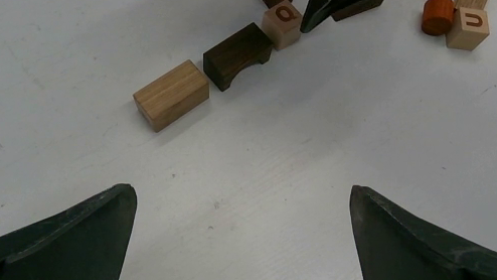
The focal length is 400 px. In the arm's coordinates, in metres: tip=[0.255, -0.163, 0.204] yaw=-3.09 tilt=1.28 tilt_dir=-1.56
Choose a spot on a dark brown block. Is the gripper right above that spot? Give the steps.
Dark brown block: at (247, 47)
Spot straight below the gripper: (221, 258)
Offset right in the picture ~ 0.015 m
Offset up in the picture ~ 0.181 m
Picture right, in the arm's axes = (cos(yaw), sin(yaw)) = (cos(-3.09), sin(-3.09)) = (-0.999, -0.052)
Picture up, in the arm's axes = (-sin(yaw), cos(yaw)) = (0.052, -0.999)
Move = offset right * picture right + offset up * picture up = 0.015 * (-0.999, -0.052) + 0.181 * (0.052, -0.999) = (-0.006, -0.182) m
Goal = tip + move = (0.255, -0.163) + (-0.006, -0.182) = (0.249, -0.345) m
Distance to move = sqrt((-0.006)**2 + (-0.182)**2) = 0.182 m
Lined up (within 0.02 m)? 0.182 >= 0.02, so no
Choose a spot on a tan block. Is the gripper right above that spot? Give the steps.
Tan block: at (180, 90)
Spot straight below the gripper: (221, 258)
Offset right in the picture ~ -0.041 m
Offset up in the picture ~ 0.134 m
Picture right, in the arm's axes = (cos(yaw), sin(yaw)) = (cos(-3.09), sin(-3.09)) = (-0.999, -0.052)
Picture up, in the arm's axes = (-sin(yaw), cos(yaw)) = (0.052, -0.999)
Move = offset right * picture right + offset up * picture up = -0.041 * (-0.999, -0.052) + 0.134 * (0.052, -0.999) = (0.048, -0.132) m
Goal = tip + move = (0.255, -0.163) + (0.048, -0.132) = (0.303, -0.295) m
Distance to move = sqrt(0.048**2 + (-0.132)**2) = 0.140 m
Lined up (within 0.02 m)? 0.140 >= 0.02, so no
